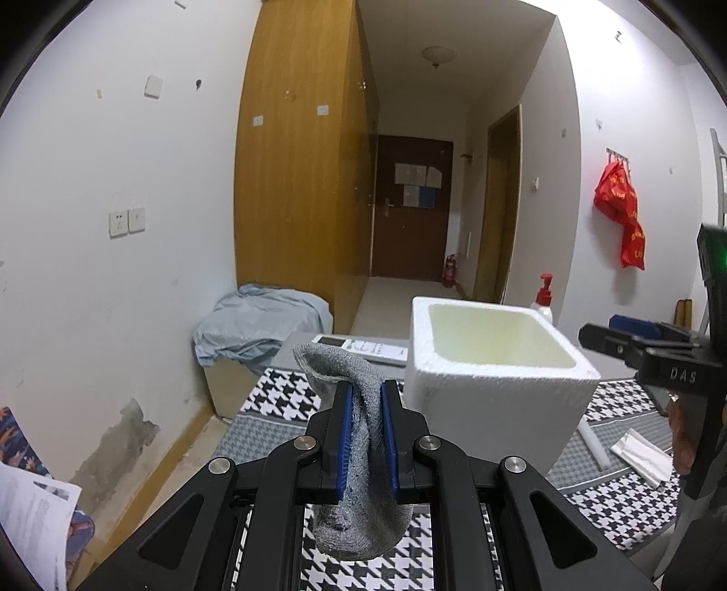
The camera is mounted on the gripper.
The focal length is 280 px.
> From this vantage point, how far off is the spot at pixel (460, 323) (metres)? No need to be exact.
0.34
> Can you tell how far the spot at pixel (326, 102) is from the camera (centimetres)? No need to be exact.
111
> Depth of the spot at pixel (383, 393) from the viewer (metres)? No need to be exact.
0.11
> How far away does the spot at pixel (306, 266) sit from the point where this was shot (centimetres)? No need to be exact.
145
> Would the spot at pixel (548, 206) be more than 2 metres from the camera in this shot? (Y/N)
N
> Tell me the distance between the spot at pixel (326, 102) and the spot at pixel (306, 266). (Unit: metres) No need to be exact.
0.90
